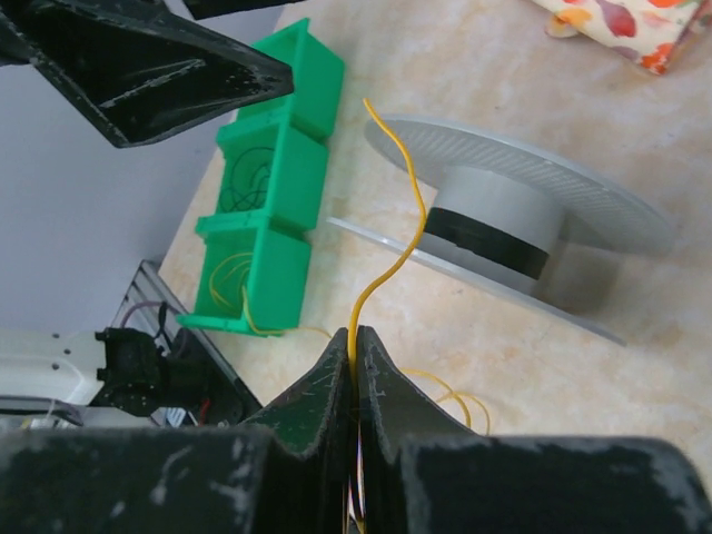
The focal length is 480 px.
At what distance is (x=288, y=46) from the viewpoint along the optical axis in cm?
59.4

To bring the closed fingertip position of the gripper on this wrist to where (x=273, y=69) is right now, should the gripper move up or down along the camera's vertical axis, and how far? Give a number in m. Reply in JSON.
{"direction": "up", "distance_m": 0.102}

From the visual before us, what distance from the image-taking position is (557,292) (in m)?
0.372

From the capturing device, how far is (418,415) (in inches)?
3.19

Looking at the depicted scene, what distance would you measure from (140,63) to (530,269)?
0.219 meters

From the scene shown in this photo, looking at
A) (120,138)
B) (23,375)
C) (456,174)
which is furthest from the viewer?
(23,375)

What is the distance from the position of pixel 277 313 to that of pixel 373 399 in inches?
17.66

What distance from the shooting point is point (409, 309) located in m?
0.459

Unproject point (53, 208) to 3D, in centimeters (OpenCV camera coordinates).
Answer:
(-44.9, -8.7, 72.5)

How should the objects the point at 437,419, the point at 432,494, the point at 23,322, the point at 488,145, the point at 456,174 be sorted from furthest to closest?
the point at 23,322 > the point at 456,174 > the point at 488,145 > the point at 437,419 > the point at 432,494

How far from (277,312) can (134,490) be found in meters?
0.504

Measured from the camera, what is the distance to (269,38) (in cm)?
59.7

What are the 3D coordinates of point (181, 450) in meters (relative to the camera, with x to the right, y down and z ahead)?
(-0.012, 0.012, 0.033)

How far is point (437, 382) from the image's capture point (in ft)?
1.381

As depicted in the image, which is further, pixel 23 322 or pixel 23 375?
pixel 23 322

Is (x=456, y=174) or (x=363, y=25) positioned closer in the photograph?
(x=456, y=174)

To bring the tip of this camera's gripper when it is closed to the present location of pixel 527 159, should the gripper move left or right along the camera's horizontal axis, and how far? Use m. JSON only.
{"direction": "right", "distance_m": 0.086}

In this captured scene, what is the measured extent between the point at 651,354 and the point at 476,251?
0.159m

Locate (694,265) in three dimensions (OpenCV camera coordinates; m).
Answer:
(0.230, -0.001, 0.316)

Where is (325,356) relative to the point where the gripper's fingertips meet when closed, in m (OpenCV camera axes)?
(-0.008, 0.000, -0.032)

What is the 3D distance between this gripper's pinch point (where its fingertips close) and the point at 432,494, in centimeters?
11.9

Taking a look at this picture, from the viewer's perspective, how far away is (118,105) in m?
0.209

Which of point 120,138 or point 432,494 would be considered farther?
point 120,138

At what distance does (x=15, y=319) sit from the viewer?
757 millimetres

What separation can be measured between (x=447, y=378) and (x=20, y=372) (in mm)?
405

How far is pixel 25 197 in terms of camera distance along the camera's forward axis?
27.40 inches

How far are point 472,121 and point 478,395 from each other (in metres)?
0.258
